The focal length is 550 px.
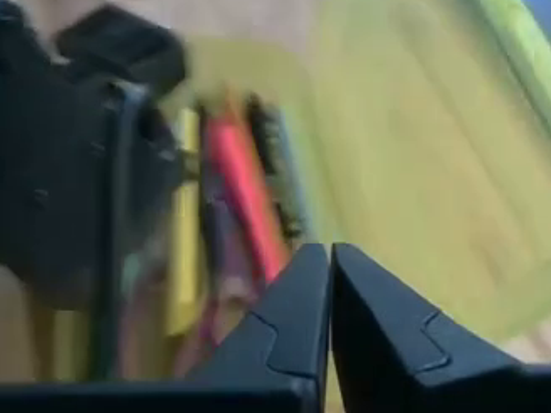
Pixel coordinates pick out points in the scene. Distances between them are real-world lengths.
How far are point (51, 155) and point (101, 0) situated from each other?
26.0 centimetres

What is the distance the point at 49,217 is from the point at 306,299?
0.108m

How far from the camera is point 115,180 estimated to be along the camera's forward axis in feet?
0.545

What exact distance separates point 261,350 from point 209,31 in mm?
362

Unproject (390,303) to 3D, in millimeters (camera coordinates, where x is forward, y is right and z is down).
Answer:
(78, 16, 14)

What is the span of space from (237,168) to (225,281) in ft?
0.190

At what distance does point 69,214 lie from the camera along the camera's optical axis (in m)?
0.163

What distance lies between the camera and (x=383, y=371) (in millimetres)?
68

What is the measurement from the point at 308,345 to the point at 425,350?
0.045 ft

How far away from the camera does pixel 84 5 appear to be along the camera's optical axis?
0.370 m

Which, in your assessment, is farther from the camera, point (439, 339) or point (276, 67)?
point (276, 67)

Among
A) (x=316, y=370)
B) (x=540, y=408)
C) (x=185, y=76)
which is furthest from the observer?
(x=185, y=76)

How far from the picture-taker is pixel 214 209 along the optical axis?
24.5 cm

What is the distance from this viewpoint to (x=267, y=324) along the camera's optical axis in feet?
0.235

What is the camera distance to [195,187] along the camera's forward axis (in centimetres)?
25.1

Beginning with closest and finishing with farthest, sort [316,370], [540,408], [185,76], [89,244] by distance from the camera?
[540,408]
[316,370]
[89,244]
[185,76]

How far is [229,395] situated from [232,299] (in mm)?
190

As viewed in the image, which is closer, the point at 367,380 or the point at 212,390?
the point at 212,390

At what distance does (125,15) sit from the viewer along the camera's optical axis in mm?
242

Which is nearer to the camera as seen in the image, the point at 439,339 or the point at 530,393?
the point at 530,393

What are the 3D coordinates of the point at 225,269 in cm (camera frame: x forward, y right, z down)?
(22.8, -2.0, 2.6)

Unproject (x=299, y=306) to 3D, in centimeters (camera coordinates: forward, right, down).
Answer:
(7.7, 0.3, 1.4)

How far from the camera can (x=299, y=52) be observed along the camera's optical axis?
1.339 feet
